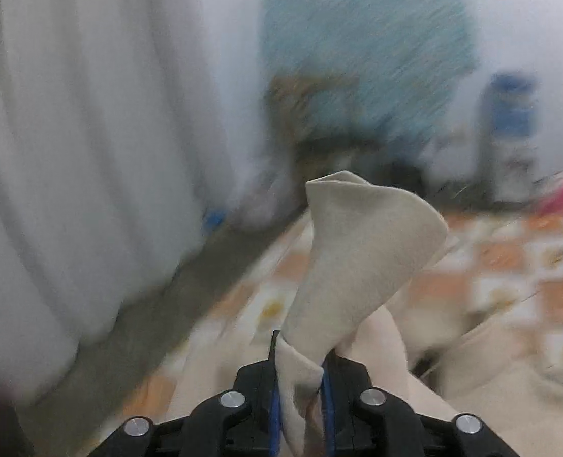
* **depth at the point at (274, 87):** 1.9 m
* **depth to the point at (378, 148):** 1.3 m
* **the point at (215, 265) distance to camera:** 1.5 m
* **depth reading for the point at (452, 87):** 1.5 m
